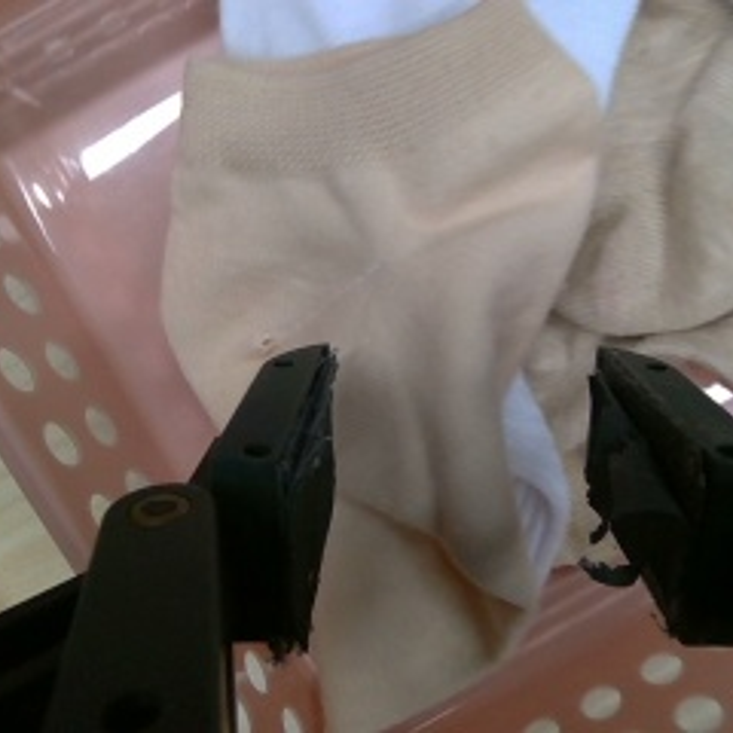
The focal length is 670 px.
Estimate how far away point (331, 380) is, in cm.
10.9
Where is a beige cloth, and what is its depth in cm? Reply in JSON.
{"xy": [731, 279], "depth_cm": 13.3}
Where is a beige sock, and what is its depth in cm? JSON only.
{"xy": [386, 166], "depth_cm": 11.2}
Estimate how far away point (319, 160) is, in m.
0.115
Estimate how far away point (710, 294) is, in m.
0.134
